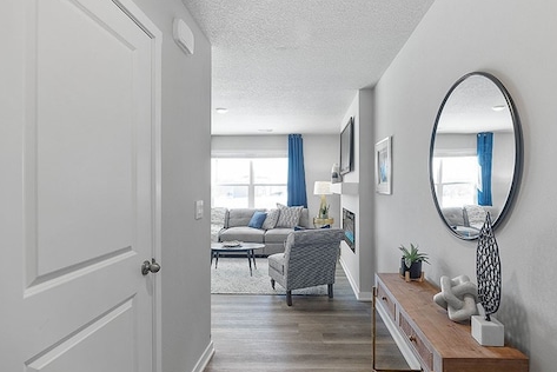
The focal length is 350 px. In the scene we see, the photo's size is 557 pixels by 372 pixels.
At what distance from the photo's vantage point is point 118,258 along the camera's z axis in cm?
137

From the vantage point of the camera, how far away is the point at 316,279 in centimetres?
395

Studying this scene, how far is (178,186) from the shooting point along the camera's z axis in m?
2.01

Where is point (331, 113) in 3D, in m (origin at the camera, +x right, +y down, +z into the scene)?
(0.82, -1.11, 5.31)

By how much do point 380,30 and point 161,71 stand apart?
157cm

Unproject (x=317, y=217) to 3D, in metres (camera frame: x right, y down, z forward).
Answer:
(0.83, 0.66, 7.31)

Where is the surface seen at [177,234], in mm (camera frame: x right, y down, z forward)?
(-568, 277, 1997)

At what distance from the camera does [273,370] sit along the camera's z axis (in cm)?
243

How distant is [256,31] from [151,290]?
1.86m

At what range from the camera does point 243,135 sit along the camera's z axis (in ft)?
25.0

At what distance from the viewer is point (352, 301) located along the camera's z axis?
3873mm

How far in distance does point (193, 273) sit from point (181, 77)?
4.07ft

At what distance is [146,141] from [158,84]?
30 cm

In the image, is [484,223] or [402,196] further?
[402,196]

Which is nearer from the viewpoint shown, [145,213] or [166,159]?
[145,213]

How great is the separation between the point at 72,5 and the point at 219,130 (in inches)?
232

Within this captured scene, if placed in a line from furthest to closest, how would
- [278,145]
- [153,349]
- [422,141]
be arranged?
[278,145] > [422,141] > [153,349]

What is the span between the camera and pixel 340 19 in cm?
229

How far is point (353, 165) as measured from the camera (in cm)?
448

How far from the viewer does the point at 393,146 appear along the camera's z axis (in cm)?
300

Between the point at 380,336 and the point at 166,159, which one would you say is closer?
the point at 166,159

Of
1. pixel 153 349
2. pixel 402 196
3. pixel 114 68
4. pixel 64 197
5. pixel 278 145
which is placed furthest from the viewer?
pixel 278 145

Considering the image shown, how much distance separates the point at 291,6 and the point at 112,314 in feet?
6.28
